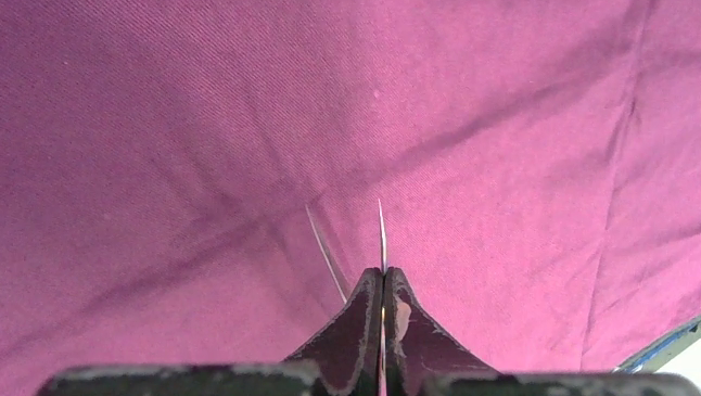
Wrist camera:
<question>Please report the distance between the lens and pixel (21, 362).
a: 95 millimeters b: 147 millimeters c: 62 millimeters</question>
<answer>b</answer>
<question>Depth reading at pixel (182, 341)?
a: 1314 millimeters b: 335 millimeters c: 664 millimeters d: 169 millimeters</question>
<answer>d</answer>
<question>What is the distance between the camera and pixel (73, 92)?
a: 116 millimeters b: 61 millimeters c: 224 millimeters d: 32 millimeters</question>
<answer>a</answer>
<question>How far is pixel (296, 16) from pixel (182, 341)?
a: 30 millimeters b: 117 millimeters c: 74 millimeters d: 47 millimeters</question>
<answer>b</answer>
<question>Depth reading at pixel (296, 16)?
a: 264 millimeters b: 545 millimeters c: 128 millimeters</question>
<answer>c</answer>
